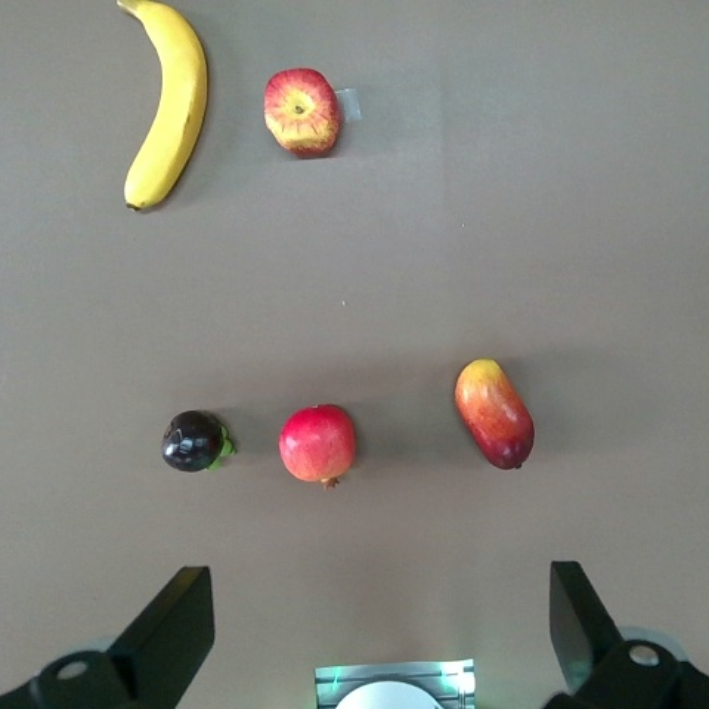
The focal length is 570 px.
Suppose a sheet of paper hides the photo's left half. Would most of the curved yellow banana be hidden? Yes
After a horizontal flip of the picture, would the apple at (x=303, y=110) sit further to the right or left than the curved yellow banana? Left
